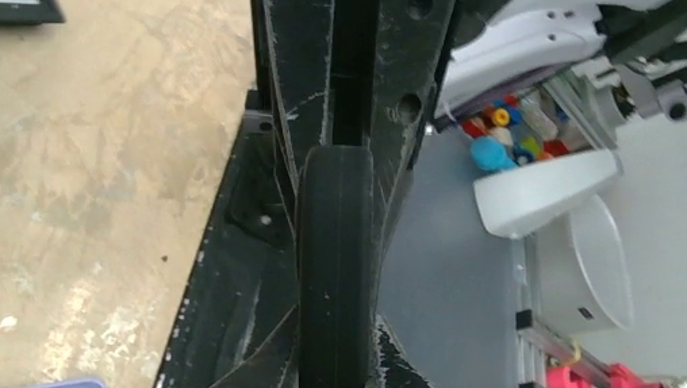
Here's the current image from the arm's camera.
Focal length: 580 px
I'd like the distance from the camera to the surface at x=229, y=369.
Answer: 0.474 m.
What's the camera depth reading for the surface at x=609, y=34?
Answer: 0.475 m.
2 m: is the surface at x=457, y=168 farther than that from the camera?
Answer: Nope.
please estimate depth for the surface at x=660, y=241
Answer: 2.458 m.
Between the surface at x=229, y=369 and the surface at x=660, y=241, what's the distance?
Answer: 2.478 m.
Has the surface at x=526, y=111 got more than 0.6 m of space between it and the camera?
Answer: Yep.
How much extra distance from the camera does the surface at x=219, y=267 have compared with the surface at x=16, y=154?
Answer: 0.087 m.
